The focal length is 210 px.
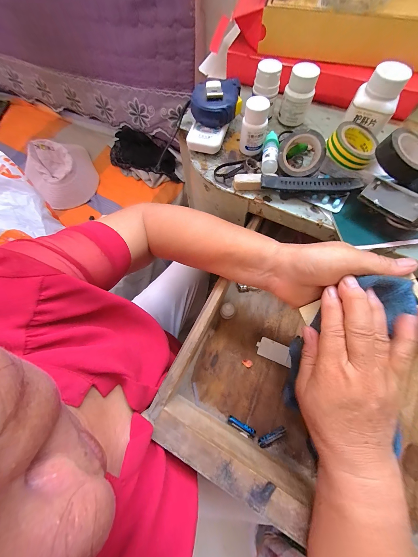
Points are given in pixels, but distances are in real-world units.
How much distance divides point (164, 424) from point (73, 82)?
1.08 metres

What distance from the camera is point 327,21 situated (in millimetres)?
286

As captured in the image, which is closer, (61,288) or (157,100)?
(61,288)

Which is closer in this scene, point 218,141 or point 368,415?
point 368,415

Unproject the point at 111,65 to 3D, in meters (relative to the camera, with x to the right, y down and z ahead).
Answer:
(-0.300, -0.656, 0.635)

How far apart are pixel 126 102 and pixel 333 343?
927 mm

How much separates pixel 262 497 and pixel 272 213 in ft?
1.03

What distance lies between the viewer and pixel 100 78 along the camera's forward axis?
2.262ft

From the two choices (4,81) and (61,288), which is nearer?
(61,288)

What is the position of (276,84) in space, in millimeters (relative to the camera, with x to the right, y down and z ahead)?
(93, -267, 283)

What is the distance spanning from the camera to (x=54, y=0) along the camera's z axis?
0.60m

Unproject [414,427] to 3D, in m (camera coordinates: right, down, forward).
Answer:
(0.287, 0.208, 0.288)

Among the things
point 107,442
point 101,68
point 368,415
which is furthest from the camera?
point 101,68

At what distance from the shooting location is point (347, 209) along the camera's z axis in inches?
10.23

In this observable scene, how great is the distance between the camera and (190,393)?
321mm

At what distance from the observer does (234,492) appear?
0.676 ft

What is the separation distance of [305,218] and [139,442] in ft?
1.01

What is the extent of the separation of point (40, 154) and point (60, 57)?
0.34 metres

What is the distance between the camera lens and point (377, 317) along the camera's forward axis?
0.596 feet

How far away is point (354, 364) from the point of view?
0.17 metres

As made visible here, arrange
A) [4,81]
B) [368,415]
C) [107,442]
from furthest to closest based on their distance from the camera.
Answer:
[4,81]
[107,442]
[368,415]

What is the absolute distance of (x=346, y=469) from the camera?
167 millimetres

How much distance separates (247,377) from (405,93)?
0.47 metres
